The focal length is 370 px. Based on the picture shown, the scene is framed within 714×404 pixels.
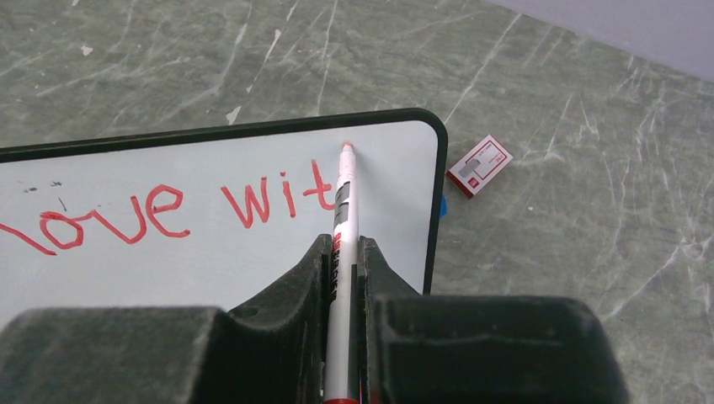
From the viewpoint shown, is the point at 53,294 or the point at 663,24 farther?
the point at 663,24

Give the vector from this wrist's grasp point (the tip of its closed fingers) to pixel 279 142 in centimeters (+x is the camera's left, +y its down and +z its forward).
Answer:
(3.6, -4.8, 3.4)

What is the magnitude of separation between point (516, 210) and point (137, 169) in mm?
350

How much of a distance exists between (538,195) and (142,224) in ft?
1.224

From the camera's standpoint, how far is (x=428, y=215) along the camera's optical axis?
0.769 feet

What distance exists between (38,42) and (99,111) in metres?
0.112

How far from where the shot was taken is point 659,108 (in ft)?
1.511

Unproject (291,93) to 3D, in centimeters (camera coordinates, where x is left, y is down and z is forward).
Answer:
(8.0, -11.8, 40.4)

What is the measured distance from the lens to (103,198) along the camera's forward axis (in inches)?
7.18

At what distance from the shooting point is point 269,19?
1.420 feet

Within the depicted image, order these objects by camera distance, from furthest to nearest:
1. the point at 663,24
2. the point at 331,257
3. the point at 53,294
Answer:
the point at 663,24, the point at 53,294, the point at 331,257

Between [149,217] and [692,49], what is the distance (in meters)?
0.628

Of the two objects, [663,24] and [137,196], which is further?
[663,24]

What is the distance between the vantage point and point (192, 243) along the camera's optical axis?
0.208 m

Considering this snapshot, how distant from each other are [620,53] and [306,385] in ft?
1.933

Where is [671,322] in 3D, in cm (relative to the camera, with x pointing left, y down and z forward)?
(-31.7, 12.6, 37.2)

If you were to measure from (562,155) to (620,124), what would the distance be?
0.318ft

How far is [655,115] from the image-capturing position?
45.6cm

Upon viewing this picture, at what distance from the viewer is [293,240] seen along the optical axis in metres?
0.220

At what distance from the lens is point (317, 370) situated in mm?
93

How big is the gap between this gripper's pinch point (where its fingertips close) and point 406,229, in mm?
93

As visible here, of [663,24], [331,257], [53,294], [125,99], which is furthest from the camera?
[663,24]

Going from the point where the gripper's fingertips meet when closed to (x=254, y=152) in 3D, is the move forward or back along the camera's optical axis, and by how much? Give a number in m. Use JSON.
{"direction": "forward", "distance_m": 0.035}

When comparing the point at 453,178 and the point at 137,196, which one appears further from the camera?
the point at 453,178

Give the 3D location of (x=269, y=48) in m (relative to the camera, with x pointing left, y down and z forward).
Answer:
(0.108, -0.176, 0.420)

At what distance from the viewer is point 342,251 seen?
0.133 meters

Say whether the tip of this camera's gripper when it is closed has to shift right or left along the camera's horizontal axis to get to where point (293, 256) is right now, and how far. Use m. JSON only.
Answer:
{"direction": "left", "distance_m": 0.037}
